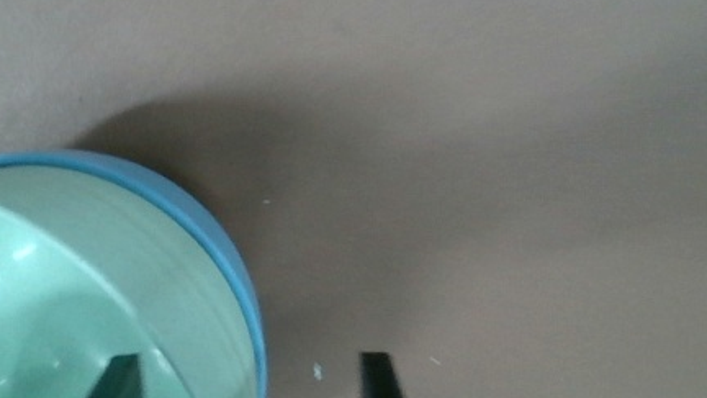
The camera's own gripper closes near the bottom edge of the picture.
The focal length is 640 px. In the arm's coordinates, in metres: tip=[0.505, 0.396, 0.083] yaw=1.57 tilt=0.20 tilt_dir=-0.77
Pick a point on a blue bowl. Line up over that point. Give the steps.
Blue bowl: pixel (133, 177)
Going straight down, the gripper lands at: (250, 382)
Gap right in the image ≈ -0.040 m
Gap up in the image ≈ 0.045 m
Image right, in the arm's axes = (cos(yaw), sin(yaw)) = (cos(1.57), sin(1.57)) = (0.001, 1.000)
Image up, in the arm's axes = (-sin(yaw), cos(yaw)) = (-1.000, 0.001)
Move = gap right × image right + gap up × image up = -0.040 × (0.001, 1.000) + 0.045 × (-1.000, 0.001) = (-0.045, -0.040) m
Target = tip + move = (0.505, 0.396) + (-0.045, -0.040) = (0.460, 0.356) m
Distance to move = √((-0.045)² + (-0.040)²) = 0.060 m
Lined up already (within 0.02 m)? 0.060 ≥ 0.02, so no
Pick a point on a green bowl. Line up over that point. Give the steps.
Green bowl: pixel (5, 280)
Going straight down, the gripper lands at: (250, 382)
Gap right in the image ≈ -0.097 m
Gap up in the image ≈ 0.001 m
Image right, in the arm's axes = (cos(yaw), sin(yaw)) = (cos(1.57), sin(1.57)) = (0.001, 1.000)
Image up, in the arm's axes = (-sin(yaw), cos(yaw)) = (-1.000, 0.001)
Move = gap right × image right + gap up × image up = -0.097 × (0.001, 1.000) + 0.001 × (-1.000, 0.001) = (-0.001, -0.097) m
Target = tip + move = (0.505, 0.396) + (-0.001, -0.097) = (0.504, 0.299) m
Distance to move = √((-0.001)² + (-0.097)²) = 0.097 m
Lined up already (within 0.02 m)? 0.097 ≥ 0.02, so no
